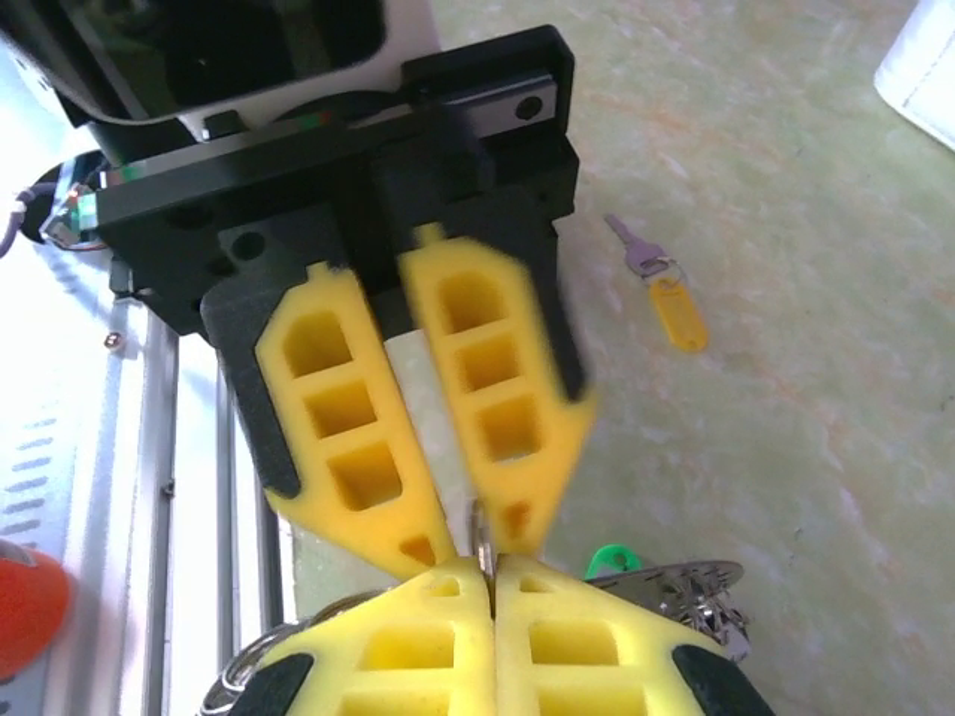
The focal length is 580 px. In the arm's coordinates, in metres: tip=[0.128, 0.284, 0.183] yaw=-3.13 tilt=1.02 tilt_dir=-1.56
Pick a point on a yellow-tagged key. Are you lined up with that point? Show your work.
Yellow-tagged key: at (681, 319)
Where the gripper would land if it went straight down: (496, 679)
Error right in the picture ≈ 0.107 m
Error up in the picture ≈ 0.174 m
Picture right, in the arm's axes = (cos(yaw), sin(yaw)) = (cos(-3.13), sin(-3.13)) = (-1.000, -0.012)
Picture up, in the arm's axes = (-sin(yaw), cos(yaw)) = (0.012, -1.000)
Move = error right × picture right + error up × picture up = 0.107 × (-1.000, -0.012) + 0.174 × (0.012, -1.000) = (-0.105, -0.175) m
New position = tip + move = (0.128, 0.284) + (-0.105, -0.175) = (0.023, 0.109) m
Length of the move = √((-0.105)² + (-0.175)²) = 0.204 m
Lined up (within 0.02 m)? 0.204 ≥ 0.02, so no
